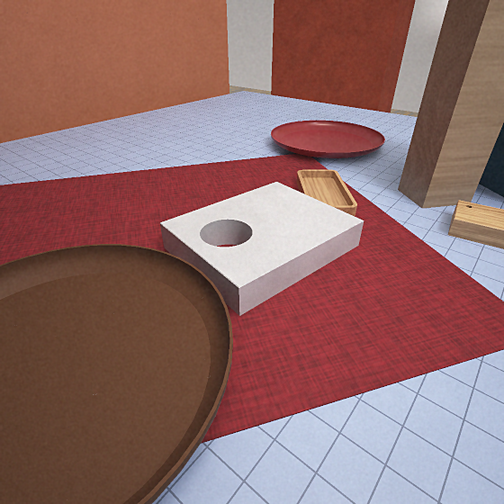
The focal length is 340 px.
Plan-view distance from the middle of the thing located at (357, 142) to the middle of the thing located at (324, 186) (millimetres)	169
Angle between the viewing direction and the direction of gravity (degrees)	55
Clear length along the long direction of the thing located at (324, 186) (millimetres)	82
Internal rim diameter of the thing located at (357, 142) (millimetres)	152
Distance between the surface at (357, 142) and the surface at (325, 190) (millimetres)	173
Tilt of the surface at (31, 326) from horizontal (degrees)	0
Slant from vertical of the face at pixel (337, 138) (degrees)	90
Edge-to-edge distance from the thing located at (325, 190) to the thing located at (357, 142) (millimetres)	46
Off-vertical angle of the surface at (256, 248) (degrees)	90
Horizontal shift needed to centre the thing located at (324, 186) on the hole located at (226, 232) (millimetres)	138
